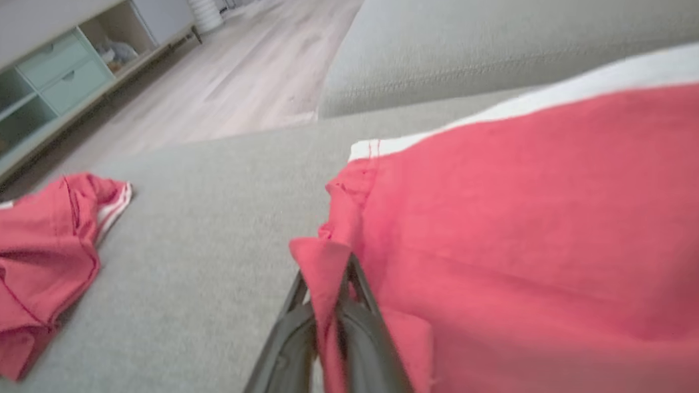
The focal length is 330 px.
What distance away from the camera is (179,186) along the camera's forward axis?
31.1 centimetres

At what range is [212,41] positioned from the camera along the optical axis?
2734 mm

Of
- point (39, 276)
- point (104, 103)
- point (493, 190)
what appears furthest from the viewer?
point (104, 103)

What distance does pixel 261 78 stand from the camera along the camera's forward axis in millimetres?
1692

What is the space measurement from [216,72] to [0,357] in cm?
209.9

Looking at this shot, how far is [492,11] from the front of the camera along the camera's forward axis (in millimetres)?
461

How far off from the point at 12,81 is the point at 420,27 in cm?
209.5

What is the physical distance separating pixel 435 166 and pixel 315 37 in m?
1.969

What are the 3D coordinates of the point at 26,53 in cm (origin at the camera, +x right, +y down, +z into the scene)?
(-158.0, -70.9, 154.1)

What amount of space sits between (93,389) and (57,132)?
2105 mm

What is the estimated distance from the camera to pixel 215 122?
145.4 cm

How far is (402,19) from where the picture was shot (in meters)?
0.535

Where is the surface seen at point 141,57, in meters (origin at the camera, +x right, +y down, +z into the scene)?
(-1.411, -0.941, 2.242)

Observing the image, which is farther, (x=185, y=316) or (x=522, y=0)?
(x=522, y=0)

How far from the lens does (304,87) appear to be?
143.2 cm

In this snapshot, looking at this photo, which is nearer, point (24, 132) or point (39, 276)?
point (39, 276)

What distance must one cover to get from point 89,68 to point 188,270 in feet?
7.483

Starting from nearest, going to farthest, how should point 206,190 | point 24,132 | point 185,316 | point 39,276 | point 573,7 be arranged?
point 185,316 → point 39,276 → point 206,190 → point 573,7 → point 24,132

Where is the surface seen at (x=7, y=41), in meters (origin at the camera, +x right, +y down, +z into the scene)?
(-1.873, -0.861, 1.707)

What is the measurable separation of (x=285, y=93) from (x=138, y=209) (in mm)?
1241

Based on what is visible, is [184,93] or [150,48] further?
[150,48]

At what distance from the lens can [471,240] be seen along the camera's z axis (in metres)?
0.136

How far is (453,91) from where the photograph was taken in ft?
1.424
